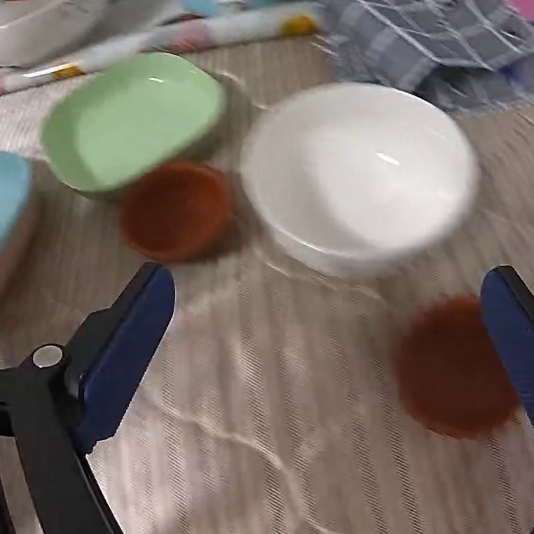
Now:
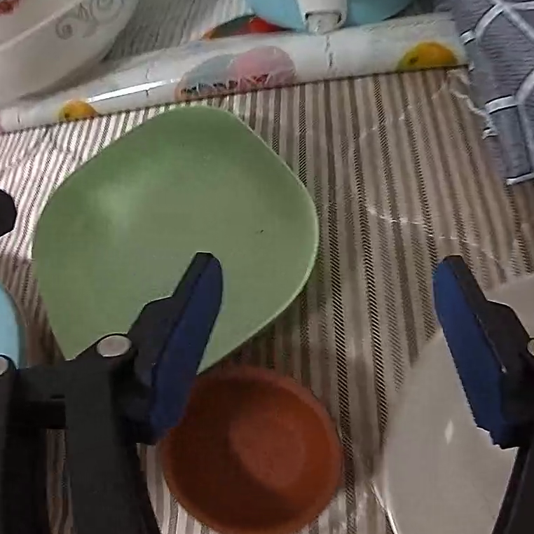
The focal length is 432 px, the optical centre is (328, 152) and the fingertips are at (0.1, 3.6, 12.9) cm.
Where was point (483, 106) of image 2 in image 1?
[331, 47]
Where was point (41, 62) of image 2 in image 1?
[40, 37]
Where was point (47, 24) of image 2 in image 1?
[51, 8]
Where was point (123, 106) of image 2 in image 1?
[99, 66]
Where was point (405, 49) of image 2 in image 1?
[283, 20]
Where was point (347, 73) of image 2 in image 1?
[247, 38]
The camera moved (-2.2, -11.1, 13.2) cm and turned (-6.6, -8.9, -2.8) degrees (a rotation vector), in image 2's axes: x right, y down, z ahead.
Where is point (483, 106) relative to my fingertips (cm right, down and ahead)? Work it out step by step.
Match in image 1: (331, 47)
Lens distortion: small
With the camera's turn undone = (331, 47) rotated by (6.6, 8.9, 2.8) degrees = (407, -8)
Shift in y = -8 - 106 = -114 px
Pixels from centre = -8 - 152 = -160 px
Depth = (focal length * move down - pixels from centre * move ahead) / shift = (432 * (-11.1) - (-160) * 13.2) / (-114) = (-4795.2 - (-2112)) / (-114) = -2683.2 / (-114) = 23.5 cm
Right of the camera ~ 8.9 cm
Down from the camera ~ -2.6 cm
From the fingertips = (right, down, depth) - fingertips = (8.9, -2.6, 23.5) - (0.1, 3.6, 12.9) = (8.8, -6.2, 10.6) cm
Is that point where the fingertips would close? no
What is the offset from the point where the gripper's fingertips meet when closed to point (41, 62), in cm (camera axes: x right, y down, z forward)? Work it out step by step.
Match in image 1: (40, 37)
Lens distortion: too large to triangulate
Depth ~ 25.4 cm
Right of the camera ~ -20.5 cm
Down from the camera ~ -6.4 cm
From the fingertips = (right, down, depth) - fingertips = (-20.5, -6.4, 25.4) - (0.1, 3.6, 12.9) = (-20.6, -10.0, 12.5) cm
Is that point where the fingertips would close? no
